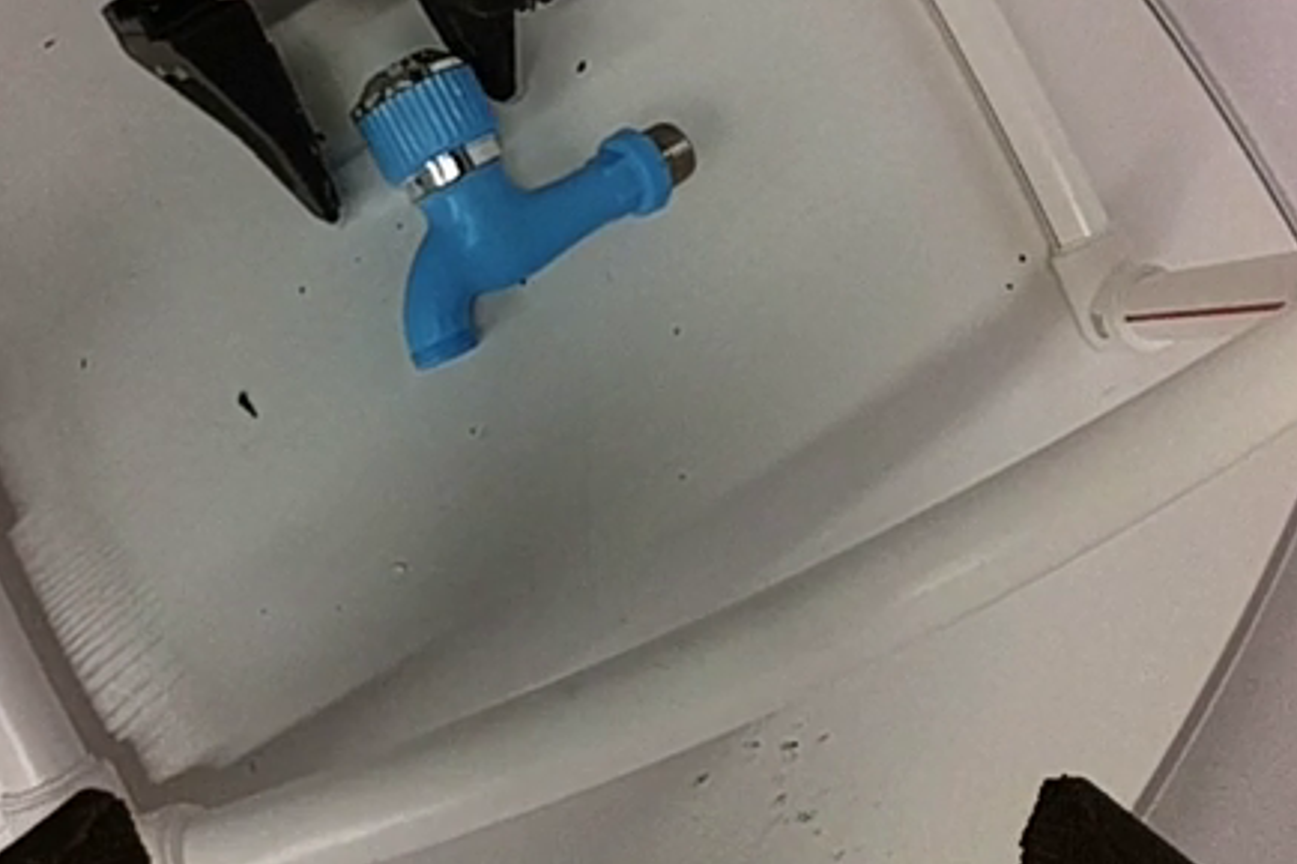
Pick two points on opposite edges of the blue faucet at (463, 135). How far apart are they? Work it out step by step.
Physical span ≈ 7.1 cm
Opposite edges: (408, 61), (555, 257)
Span in pixels = √((555 - 408)² + (257 - 61)²) = 245 px
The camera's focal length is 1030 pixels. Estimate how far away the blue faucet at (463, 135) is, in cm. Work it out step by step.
Distance = focal length · physical span / span in pixels = 1030 · 7.1 / 245 = 29.8 cm
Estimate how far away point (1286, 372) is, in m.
0.190
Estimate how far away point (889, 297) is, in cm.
36.2
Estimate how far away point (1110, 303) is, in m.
0.366
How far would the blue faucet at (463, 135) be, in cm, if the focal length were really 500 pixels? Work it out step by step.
Distance = focal length · physical span / span in pixels = 500 · 7.1 / 245 = 14.5 cm
